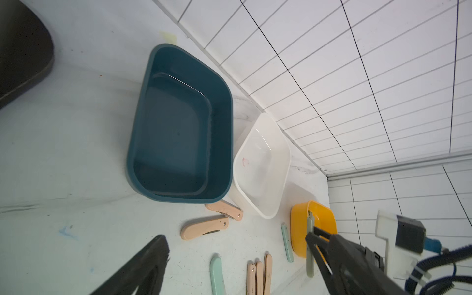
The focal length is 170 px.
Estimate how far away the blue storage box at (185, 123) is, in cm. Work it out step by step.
Physical span ≈ 17.3 cm
Edge pixels: (134, 121), (232, 126)
Apparent span = √((232 − 134)² + (126 − 121)²) = 98 px
Depth = focal length × physical span / apparent span = 170 × 17.3 / 98 = 30.0 cm
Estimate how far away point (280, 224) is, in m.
0.492
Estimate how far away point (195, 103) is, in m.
0.362
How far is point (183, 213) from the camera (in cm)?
29.0
